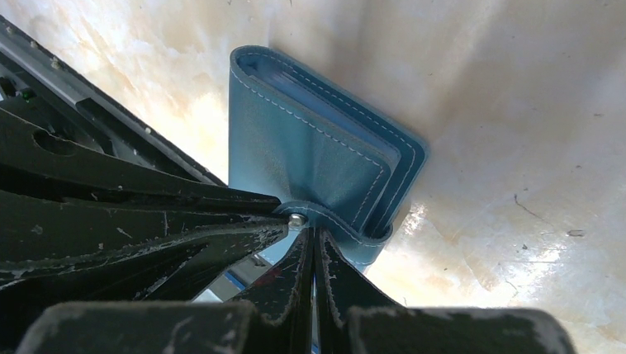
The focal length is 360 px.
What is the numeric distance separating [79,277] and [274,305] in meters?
0.06

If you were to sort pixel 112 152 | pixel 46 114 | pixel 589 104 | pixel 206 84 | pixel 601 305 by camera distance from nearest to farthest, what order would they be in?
pixel 589 104
pixel 601 305
pixel 206 84
pixel 112 152
pixel 46 114

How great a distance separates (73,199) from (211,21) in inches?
3.76

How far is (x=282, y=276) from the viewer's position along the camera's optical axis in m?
0.09

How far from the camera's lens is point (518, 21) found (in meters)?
0.08

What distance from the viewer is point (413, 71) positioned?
10.6 cm

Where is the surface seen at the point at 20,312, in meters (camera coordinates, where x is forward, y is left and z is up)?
(0.088, 0.071, -0.033)

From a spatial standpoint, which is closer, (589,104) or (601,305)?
(589,104)

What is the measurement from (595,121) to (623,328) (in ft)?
0.23

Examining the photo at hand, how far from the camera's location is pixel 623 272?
3.80 inches

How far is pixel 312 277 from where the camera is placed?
9.9cm

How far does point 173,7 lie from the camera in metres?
0.16

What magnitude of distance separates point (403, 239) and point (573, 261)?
0.194ft

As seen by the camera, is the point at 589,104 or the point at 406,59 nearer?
the point at 589,104

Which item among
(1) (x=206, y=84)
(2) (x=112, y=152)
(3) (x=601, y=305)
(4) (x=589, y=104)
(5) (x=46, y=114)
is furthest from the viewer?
(5) (x=46, y=114)

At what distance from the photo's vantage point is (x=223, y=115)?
181 millimetres

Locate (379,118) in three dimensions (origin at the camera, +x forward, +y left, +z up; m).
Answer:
(0.118, -0.022, 0.019)

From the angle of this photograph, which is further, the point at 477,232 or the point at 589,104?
the point at 477,232

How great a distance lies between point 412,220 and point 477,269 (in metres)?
0.03

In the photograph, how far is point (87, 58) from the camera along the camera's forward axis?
0.25m

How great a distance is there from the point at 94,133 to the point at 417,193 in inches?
11.16

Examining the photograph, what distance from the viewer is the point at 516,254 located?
4.55 inches

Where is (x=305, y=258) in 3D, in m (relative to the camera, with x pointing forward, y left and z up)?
(0.106, 0.002, -0.024)
